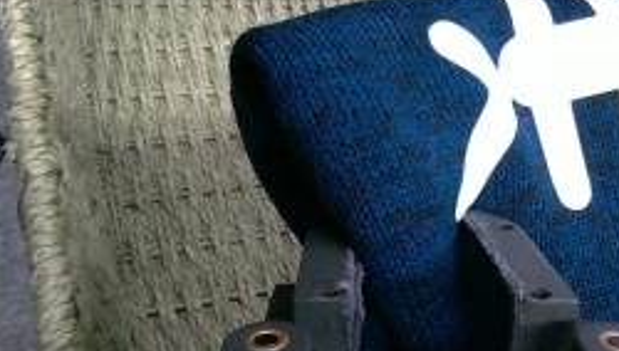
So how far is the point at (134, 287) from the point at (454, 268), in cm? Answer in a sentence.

Going straight from the point at (134, 287) to the point at (454, 268) covers 15.5 centimeters.

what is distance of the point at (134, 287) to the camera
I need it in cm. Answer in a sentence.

The range from the camera to the point at (134, 287) is 21.3 centimeters.

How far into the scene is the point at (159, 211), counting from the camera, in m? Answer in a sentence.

Looking through the camera, the point at (159, 211) is about 0.230 meters away.

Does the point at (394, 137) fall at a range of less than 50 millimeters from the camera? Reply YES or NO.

NO.

